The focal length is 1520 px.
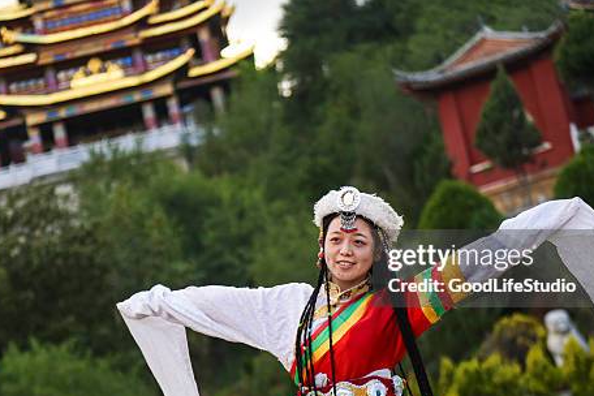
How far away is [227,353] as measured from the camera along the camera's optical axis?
2482 centimetres

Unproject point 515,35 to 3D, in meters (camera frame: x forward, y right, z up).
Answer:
(26.24, 3.77, 2.80)

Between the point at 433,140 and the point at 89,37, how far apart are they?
59.3 ft

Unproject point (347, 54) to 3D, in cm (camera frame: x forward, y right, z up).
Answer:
(3384, 112, 321)

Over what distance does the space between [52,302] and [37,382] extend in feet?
18.9

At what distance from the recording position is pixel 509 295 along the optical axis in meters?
4.78

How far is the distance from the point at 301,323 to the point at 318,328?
0.06 metres

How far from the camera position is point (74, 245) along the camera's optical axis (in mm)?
24004

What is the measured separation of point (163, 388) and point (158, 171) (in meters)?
26.6

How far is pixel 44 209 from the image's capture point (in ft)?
85.1

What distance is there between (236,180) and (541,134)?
8.55m

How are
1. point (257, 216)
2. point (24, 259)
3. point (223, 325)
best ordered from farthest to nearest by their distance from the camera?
point (257, 216)
point (24, 259)
point (223, 325)

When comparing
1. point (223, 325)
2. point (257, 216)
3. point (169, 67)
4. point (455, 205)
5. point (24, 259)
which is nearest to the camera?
point (223, 325)

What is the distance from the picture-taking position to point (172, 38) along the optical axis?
1790 inches

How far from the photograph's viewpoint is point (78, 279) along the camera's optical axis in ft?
77.7

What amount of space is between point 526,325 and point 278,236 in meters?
9.22

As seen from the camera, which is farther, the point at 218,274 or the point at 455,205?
the point at 218,274

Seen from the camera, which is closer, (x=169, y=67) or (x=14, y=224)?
(x=14, y=224)

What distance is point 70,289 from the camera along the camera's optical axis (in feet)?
77.1

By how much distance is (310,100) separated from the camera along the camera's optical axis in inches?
1363

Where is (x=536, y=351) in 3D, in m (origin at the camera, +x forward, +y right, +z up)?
(15.15, 2.38, -1.52)

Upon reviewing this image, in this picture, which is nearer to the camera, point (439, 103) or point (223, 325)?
point (223, 325)

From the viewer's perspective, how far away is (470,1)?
109 ft
